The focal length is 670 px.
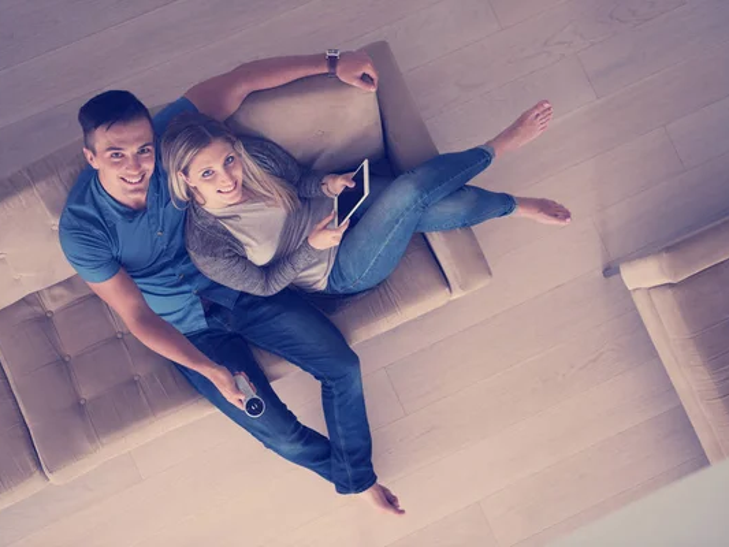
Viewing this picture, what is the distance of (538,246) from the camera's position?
254 cm

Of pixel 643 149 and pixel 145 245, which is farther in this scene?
pixel 643 149

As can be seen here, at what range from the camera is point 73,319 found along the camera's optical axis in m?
2.13

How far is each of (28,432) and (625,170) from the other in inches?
90.9

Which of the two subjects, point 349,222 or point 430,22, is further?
point 430,22

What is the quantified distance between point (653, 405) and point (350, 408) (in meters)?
1.22

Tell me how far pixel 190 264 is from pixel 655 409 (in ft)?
5.91

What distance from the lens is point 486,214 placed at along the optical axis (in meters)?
2.09

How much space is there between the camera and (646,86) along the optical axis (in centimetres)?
260

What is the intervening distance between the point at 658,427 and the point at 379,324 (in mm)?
1219

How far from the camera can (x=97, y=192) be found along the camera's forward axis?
1.82 meters

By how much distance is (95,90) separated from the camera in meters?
2.55

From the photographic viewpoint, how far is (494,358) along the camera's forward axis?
8.27 feet

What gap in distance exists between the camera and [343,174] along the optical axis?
6.77 ft

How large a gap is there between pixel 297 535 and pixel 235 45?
1.88 metres

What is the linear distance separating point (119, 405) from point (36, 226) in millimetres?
599

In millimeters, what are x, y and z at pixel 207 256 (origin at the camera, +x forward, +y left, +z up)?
(1831, 434, 47)

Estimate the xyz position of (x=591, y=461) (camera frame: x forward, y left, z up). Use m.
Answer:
(2.52, -0.86, -0.71)

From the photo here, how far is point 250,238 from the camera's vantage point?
6.23ft

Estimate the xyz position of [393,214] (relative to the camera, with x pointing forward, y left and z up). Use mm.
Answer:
(1937, -83, 173)
